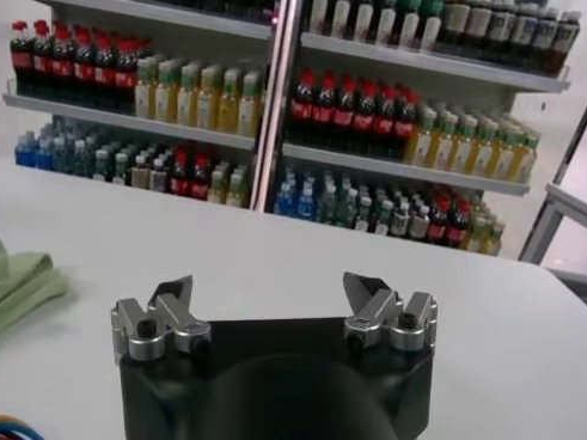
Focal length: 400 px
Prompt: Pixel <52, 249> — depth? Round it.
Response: 42 centimetres

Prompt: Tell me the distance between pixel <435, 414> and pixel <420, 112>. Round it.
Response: 122 centimetres

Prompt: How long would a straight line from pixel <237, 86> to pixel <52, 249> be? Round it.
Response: 106 centimetres

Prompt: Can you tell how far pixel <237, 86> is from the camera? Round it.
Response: 136 centimetres

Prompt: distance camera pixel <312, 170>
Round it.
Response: 163 centimetres

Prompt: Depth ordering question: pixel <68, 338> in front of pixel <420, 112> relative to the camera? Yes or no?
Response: Yes

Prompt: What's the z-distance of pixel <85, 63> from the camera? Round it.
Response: 131 centimetres

